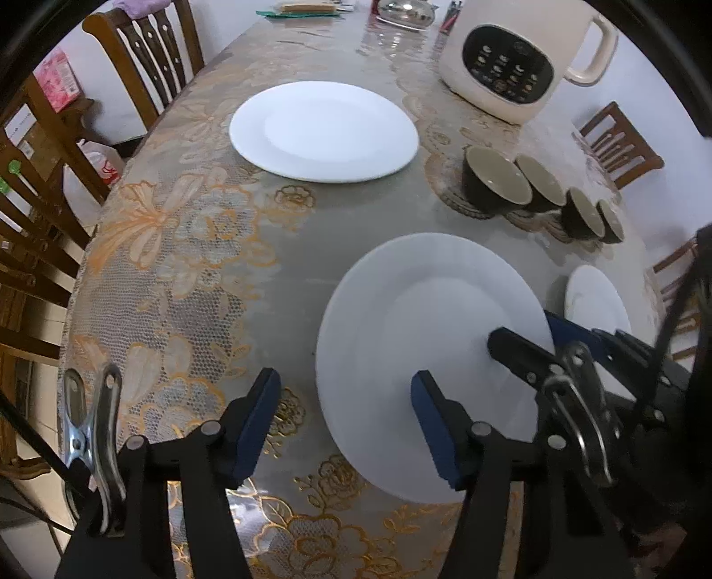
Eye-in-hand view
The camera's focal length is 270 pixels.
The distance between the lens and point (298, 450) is 11.5 cm.
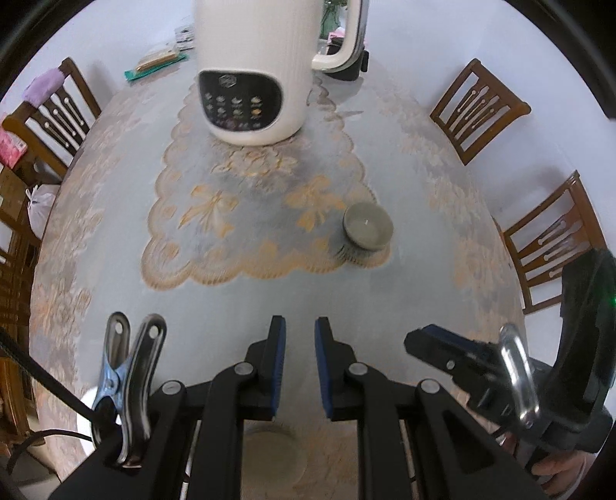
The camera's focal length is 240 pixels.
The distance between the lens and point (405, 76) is 85.1 cm.
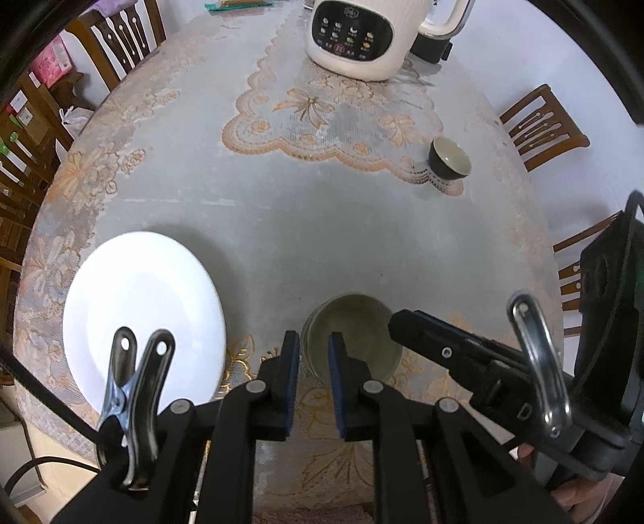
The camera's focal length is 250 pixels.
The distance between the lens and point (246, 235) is 19.6 cm.
